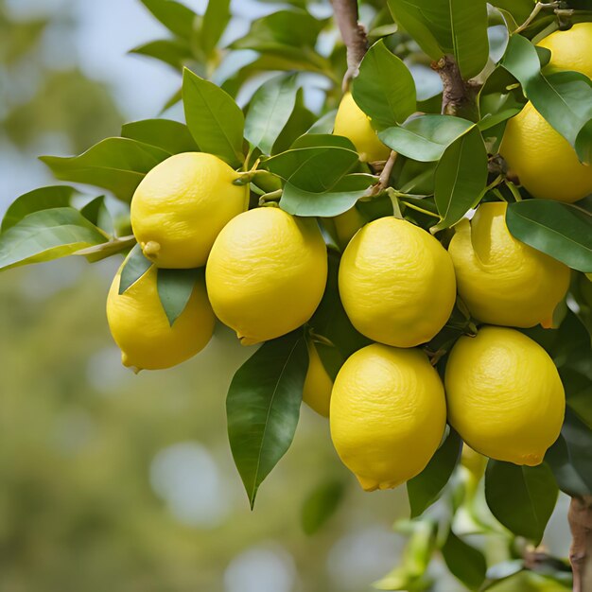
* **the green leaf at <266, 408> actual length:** 10.4 centimeters
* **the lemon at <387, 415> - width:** 6.2 centimeters
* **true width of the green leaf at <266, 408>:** 4.4 centimeters
